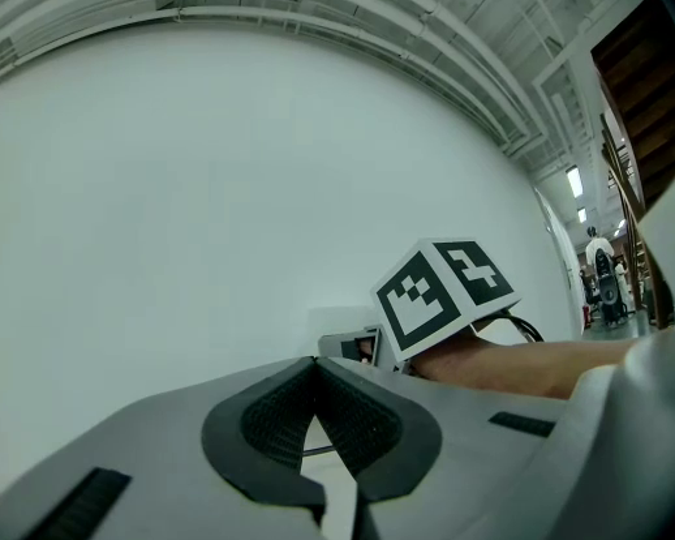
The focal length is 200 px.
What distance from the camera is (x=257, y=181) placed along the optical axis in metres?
0.33

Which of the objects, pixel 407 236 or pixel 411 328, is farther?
pixel 407 236

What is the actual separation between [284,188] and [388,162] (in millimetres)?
345

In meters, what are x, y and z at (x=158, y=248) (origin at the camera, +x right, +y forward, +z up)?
(-0.273, 0.229, 0.032)

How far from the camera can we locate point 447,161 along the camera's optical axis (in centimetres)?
73.0

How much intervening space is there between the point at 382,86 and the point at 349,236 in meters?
0.93

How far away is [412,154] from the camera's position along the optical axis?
0.61m

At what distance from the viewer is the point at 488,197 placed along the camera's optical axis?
2.723 ft

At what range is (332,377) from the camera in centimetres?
9.0

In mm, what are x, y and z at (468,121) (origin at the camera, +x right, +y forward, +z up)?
(1126, 1264, 1206)

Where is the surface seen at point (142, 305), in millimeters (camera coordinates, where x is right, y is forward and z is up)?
(-277, 202, -55)

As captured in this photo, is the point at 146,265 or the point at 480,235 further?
the point at 480,235

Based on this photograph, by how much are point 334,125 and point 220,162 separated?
34.0 cm

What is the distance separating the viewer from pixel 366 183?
0.45 m

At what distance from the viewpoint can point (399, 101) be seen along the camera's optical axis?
0.75 metres

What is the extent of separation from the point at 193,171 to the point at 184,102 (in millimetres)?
261

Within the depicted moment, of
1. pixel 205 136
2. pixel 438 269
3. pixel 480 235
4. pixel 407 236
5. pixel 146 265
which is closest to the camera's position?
pixel 438 269

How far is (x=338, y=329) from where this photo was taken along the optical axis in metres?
0.32

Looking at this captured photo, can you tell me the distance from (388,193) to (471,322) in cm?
44.5

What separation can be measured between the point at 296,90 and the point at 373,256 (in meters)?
0.57

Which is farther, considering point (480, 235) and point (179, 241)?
point (480, 235)

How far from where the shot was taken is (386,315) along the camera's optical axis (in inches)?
5.91

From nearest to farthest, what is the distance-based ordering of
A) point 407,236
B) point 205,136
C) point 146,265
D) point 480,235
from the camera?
point 146,265 → point 205,136 → point 407,236 → point 480,235
